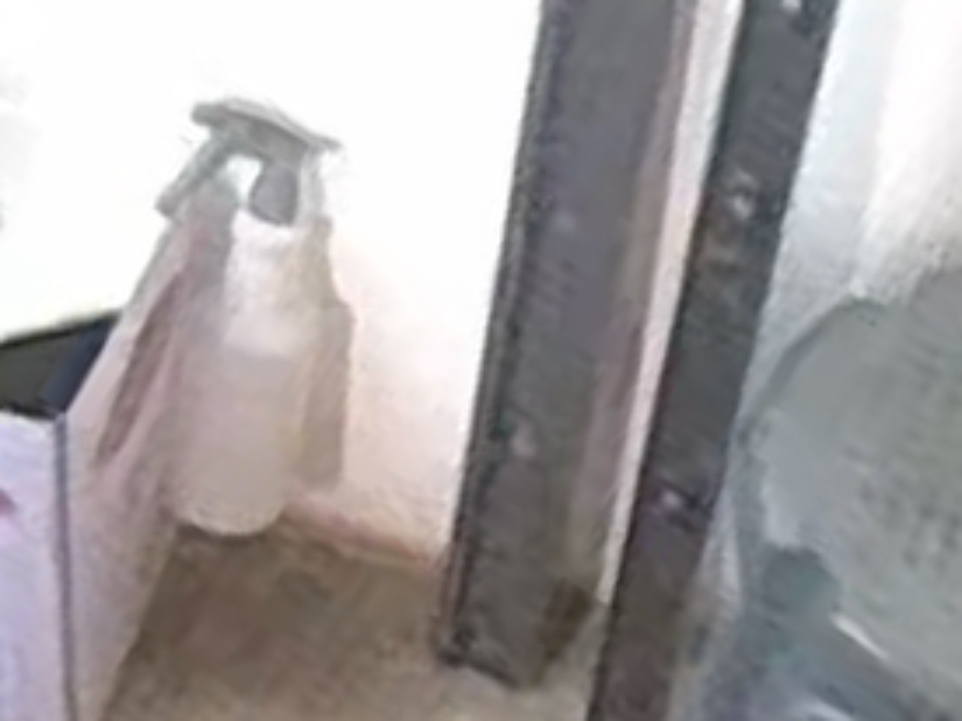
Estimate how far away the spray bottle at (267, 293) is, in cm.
166.1
